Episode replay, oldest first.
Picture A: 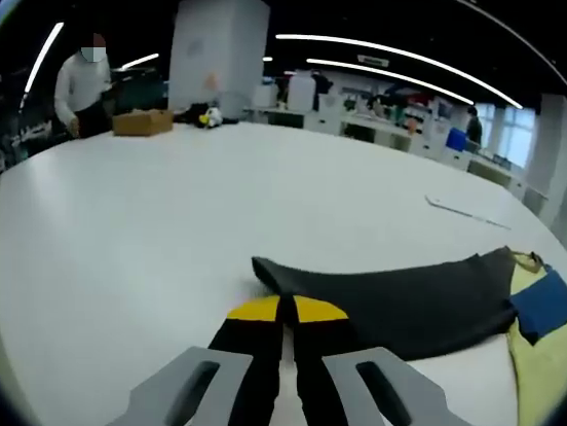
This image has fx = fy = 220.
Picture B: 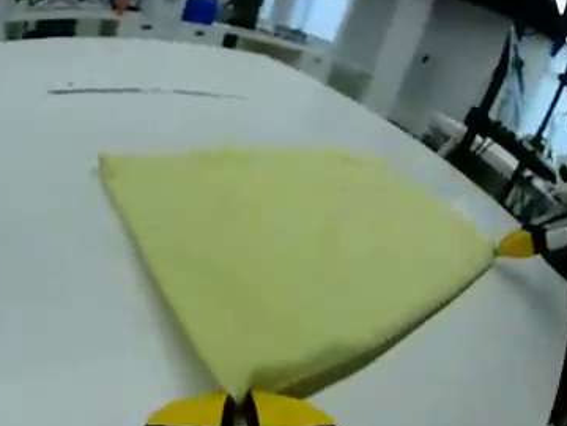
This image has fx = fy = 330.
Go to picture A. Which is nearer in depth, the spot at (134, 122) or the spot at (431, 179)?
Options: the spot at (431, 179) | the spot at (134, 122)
the spot at (431, 179)
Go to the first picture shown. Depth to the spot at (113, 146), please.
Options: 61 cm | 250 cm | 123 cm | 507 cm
61 cm
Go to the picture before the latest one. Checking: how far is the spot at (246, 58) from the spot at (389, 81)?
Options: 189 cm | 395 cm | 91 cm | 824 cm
395 cm
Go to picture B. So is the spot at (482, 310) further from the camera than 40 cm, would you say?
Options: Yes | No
No
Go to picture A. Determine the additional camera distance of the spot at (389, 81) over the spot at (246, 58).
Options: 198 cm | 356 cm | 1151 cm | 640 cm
198 cm
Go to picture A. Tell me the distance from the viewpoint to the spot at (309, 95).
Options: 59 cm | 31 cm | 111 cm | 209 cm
209 cm
